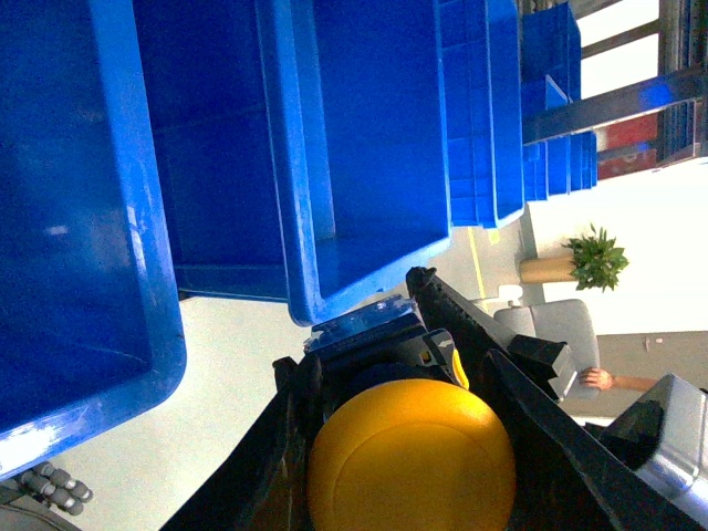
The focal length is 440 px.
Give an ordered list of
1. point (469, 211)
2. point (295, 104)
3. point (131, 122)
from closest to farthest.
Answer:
point (131, 122)
point (295, 104)
point (469, 211)

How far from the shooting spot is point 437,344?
97 mm

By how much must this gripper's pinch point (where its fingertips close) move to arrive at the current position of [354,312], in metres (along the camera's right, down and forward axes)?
(-0.008, -0.011, 0.010)

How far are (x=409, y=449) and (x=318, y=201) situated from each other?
1.673ft

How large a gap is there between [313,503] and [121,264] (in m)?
0.155

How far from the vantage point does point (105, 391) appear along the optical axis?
0.172m

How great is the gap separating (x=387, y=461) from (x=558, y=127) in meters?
1.006

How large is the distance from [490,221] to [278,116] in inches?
19.62

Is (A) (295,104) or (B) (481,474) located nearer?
(B) (481,474)

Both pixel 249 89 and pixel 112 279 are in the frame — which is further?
pixel 249 89

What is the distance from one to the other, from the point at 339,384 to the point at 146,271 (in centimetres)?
12.7

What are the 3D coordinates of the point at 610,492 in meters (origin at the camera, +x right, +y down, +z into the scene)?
(0.034, 0.030, 0.058)

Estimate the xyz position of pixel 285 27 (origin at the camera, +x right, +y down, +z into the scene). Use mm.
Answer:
(-40, -149, 268)

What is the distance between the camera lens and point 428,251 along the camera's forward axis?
51.7 centimetres

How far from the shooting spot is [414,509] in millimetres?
72

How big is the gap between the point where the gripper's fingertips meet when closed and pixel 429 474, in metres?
0.032

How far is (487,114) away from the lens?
0.650 m

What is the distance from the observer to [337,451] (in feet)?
0.230

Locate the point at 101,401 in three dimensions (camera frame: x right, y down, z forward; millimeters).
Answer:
(-97, 50, 169)

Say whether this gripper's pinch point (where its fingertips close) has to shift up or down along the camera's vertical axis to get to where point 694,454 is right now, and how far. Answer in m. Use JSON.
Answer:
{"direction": "down", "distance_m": 0.051}

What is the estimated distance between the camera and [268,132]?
11.10 inches

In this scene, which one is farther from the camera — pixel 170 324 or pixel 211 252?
pixel 211 252

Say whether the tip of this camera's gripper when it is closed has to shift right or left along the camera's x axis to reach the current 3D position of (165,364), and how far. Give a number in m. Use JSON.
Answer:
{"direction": "left", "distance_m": 0.090}

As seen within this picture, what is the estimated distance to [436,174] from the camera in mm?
536

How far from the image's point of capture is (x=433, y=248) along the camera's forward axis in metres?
0.529

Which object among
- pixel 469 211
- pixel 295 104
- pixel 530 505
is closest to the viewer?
pixel 530 505

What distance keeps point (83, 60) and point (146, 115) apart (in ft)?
0.098
